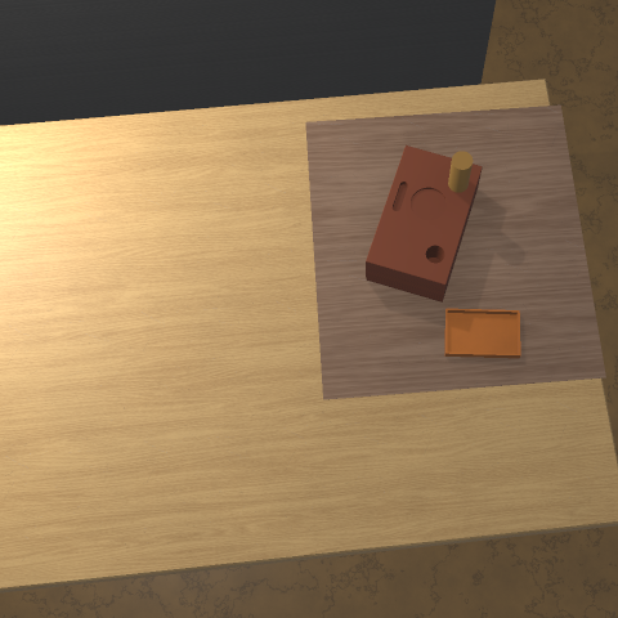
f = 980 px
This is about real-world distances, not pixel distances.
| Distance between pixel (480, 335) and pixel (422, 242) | 0.127 meters |
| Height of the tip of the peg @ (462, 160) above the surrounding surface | 0.056 meters |
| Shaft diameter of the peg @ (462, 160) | 0.023 meters |
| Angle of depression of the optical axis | 70° |
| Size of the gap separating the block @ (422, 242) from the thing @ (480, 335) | 0.012 meters |
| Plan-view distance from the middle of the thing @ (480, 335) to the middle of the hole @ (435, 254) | 0.095 meters |
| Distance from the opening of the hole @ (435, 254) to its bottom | 0.034 meters |
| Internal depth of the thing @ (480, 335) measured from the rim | 0.009 meters |
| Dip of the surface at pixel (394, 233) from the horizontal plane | 0° |
